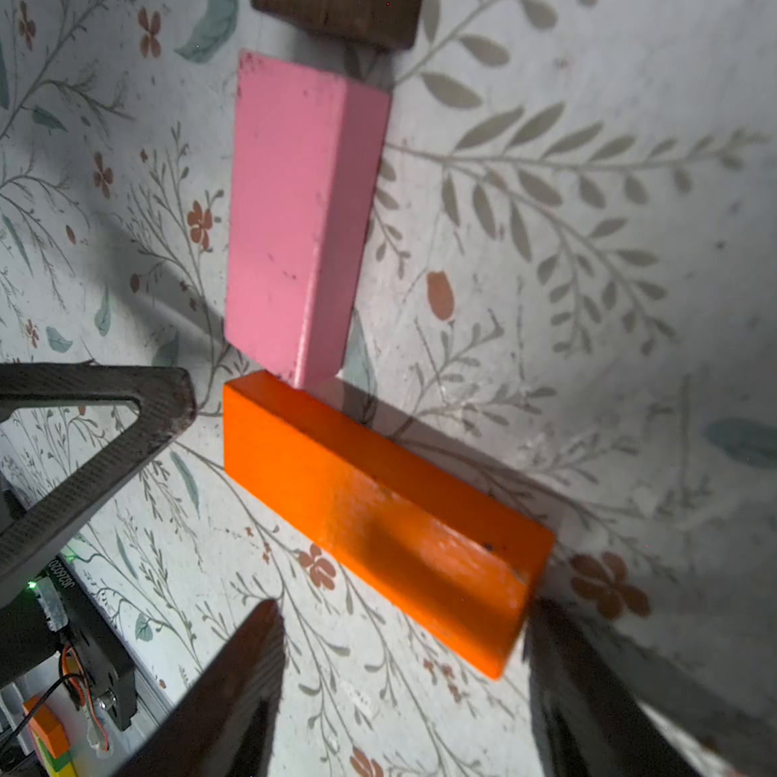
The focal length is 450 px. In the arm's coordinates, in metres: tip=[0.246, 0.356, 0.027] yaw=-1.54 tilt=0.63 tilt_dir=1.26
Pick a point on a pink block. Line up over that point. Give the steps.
Pink block: at (299, 212)
Spot straight below the gripper: (413, 624)
Error right in the image ≈ -0.028 m
Error up in the image ≈ 0.078 m
Image right, in the arm's axes = (cos(yaw), sin(yaw)) = (cos(-1.54), sin(-1.54)) = (0.031, -1.000)
Image up, in the arm's axes = (-sin(yaw), cos(yaw)) = (1.000, 0.031)
Move = error right * image right + error up * image up = -0.028 * (0.031, -1.000) + 0.078 * (1.000, 0.031) = (0.077, 0.030) m
New position = tip + move = (0.246, 0.356) + (0.077, 0.030) = (0.323, 0.386) m
Distance to move = sqrt(0.077^2 + 0.030^2) = 0.083 m
Lined up already (within 0.02 m)? 0.083 >= 0.02, so no
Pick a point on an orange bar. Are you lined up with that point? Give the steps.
Orange bar: at (379, 516)
Spot straight below the gripper: (413, 624)
Error right in the image ≈ -0.008 m
Error up in the image ≈ 0.020 m
Image right, in the arm's axes = (cos(yaw), sin(yaw)) = (cos(-1.54), sin(-1.54)) = (0.031, -1.000)
Image up, in the arm's axes = (-sin(yaw), cos(yaw)) = (1.000, 0.031)
Move = error right * image right + error up * image up = -0.008 * (0.031, -1.000) + 0.020 * (1.000, 0.031) = (0.020, 0.009) m
New position = tip + move = (0.246, 0.356) + (0.020, 0.009) = (0.266, 0.365) m
Distance to move = sqrt(0.020^2 + 0.009^2) = 0.022 m
Lined up (within 0.02 m)? 0.022 >= 0.02, so no
